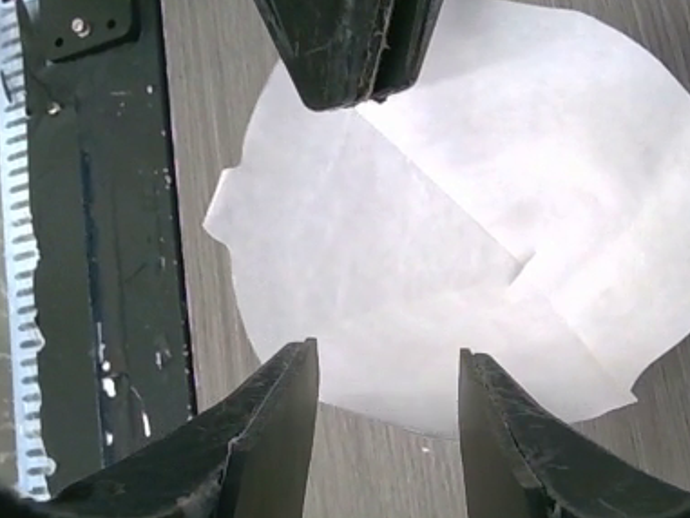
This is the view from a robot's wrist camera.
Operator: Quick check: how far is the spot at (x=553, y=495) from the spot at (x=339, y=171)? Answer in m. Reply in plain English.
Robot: The distance is about 0.125 metres.
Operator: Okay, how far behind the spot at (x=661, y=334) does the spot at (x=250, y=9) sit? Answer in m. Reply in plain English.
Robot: 0.275 metres, approximately.
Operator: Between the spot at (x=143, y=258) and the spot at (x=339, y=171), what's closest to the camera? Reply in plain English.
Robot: The spot at (x=339, y=171), by the look of it.
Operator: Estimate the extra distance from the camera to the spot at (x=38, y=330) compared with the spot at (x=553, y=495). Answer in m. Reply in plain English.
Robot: 0.373 metres behind.
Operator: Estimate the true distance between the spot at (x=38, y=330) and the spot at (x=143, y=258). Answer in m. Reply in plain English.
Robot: Close to 0.086 metres.
